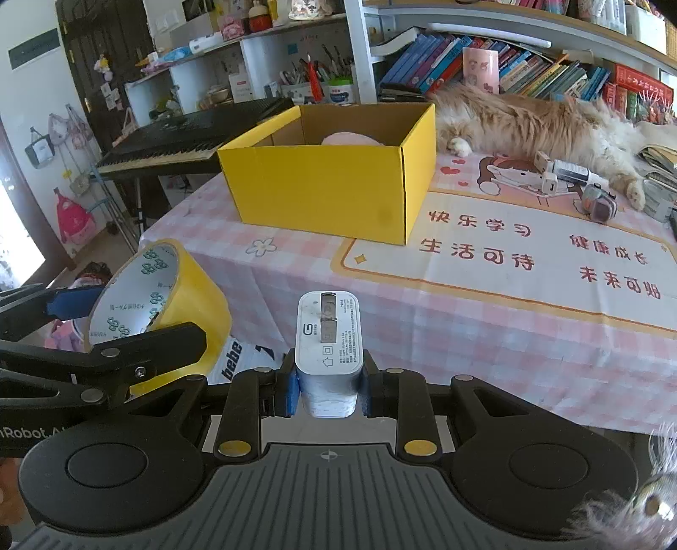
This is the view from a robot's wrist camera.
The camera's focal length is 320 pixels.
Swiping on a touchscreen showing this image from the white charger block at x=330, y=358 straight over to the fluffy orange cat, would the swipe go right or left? right
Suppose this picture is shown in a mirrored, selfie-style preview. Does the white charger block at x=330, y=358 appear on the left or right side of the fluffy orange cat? right
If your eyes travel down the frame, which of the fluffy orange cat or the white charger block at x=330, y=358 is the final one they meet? the white charger block
